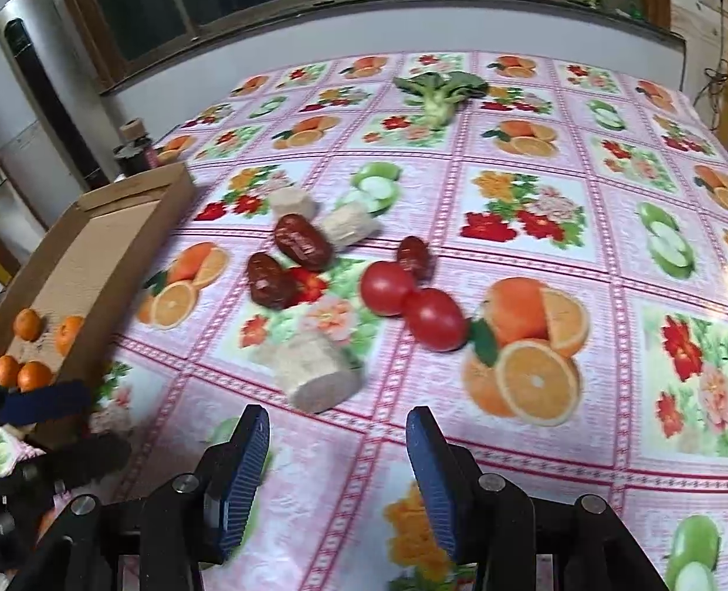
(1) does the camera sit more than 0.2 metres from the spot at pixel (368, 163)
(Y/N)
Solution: Y
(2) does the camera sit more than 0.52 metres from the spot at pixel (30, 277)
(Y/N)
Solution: N
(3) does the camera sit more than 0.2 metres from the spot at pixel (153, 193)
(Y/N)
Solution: Y
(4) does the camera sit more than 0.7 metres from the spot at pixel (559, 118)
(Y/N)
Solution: N
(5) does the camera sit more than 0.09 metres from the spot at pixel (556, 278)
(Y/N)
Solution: Y
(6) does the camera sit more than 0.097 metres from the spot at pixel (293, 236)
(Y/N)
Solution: Y
